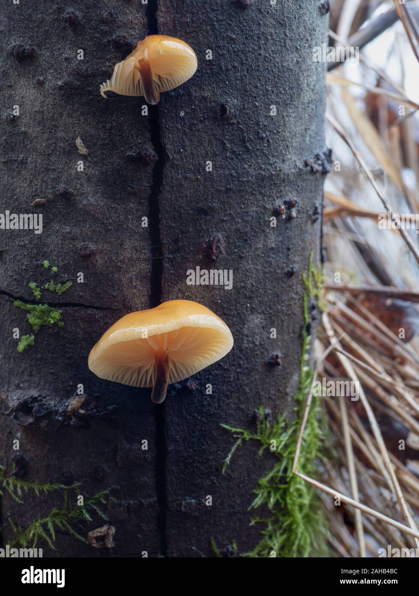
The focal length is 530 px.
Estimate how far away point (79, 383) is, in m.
0.161
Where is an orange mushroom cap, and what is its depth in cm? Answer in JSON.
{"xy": [160, 342], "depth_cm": 15.8}
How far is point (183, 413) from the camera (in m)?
0.165
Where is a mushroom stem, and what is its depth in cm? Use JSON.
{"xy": [160, 379], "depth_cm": 15.5}
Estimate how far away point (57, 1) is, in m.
0.156
